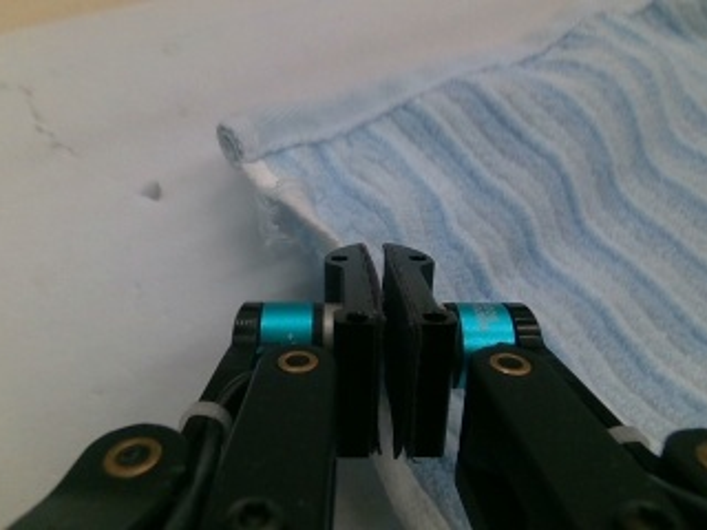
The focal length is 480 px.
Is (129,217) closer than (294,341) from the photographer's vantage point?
No

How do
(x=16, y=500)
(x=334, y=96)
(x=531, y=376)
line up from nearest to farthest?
(x=531, y=376), (x=16, y=500), (x=334, y=96)

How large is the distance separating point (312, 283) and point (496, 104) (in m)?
0.094

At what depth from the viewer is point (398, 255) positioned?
99 mm

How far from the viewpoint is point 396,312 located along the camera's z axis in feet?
0.283

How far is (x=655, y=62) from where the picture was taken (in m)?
0.186

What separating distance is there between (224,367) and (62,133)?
4.43 inches

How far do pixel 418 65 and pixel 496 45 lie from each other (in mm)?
36

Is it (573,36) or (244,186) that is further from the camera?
(573,36)

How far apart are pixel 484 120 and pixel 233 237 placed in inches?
3.54

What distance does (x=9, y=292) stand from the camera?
11.4cm

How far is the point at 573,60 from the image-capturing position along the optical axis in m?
0.178

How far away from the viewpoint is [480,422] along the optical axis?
0.230 feet

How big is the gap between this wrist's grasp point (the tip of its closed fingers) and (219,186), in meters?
0.056

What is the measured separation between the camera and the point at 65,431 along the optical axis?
0.100 m

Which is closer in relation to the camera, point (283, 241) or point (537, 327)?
point (537, 327)

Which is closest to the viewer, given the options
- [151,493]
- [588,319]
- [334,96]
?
[151,493]

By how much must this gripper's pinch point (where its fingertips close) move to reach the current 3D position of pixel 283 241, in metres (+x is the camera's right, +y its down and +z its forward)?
(-0.020, -0.013, 0.002)

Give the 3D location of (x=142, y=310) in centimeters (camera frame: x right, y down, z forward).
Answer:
(-5.2, 1.1, 11.6)

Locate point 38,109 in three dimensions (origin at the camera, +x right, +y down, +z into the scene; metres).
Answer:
(-0.101, -0.050, 0.148)

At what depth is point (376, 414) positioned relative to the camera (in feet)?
0.266

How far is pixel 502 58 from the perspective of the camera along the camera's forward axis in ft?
0.581

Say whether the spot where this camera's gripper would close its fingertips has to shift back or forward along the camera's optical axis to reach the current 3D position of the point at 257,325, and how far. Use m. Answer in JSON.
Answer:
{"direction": "back", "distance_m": 0.033}

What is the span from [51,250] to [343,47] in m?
0.124

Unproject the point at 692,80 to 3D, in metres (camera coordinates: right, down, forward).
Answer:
(0.130, -0.071, 0.190)

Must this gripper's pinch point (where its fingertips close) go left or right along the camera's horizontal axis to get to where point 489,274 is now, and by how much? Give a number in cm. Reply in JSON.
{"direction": "right", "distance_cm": 2.9}

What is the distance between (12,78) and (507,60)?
0.564ft
